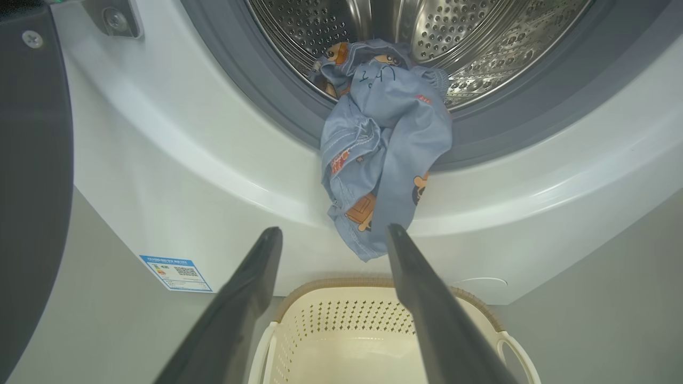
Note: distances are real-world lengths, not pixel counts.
The direct distance between point [411, 132] and point [280, 135] works out to 101 mm.
The distance from the camera to point [84, 135] is 184 mm.
Along the depth axis, point [316, 104] lies beyond point [55, 240] by 79 mm.
